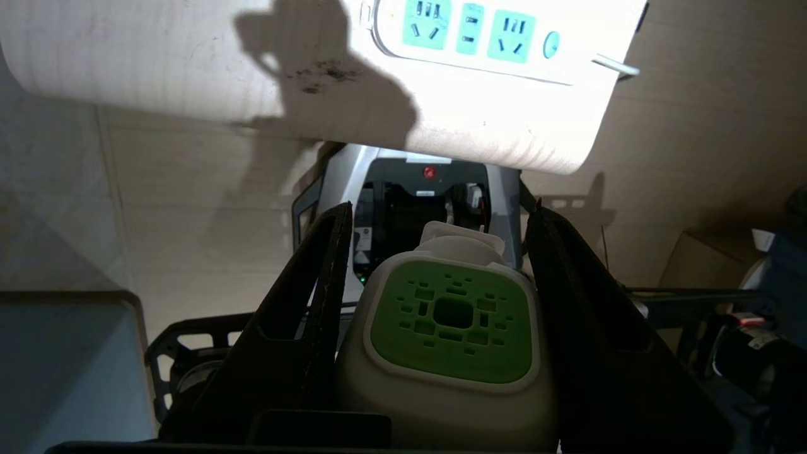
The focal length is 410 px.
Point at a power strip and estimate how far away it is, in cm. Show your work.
Location: (508, 36)
Opposite edges: (376, 42), (584, 42)
Size in the image = 584 - 376 = 208 px
True size: about 16.4 cm
Distance from the camera = focal length * true size / size in the image = 410 * 16.4 / 208 = 32.3 cm
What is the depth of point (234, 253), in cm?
114.8
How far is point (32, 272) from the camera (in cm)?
109.1
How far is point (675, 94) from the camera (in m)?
1.239
